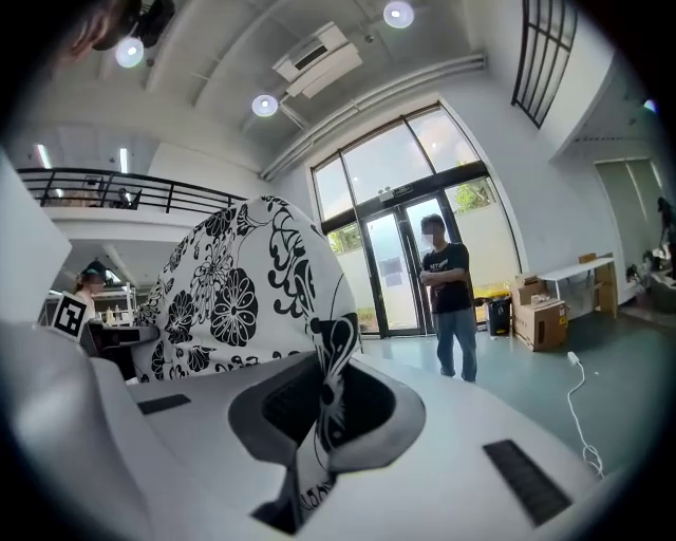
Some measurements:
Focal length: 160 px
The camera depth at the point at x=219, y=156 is 9ft.
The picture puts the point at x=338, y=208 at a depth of 11ft.
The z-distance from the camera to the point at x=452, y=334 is 4ft.
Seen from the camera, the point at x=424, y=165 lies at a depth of 8ft.
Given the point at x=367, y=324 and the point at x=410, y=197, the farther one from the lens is the point at x=367, y=324.
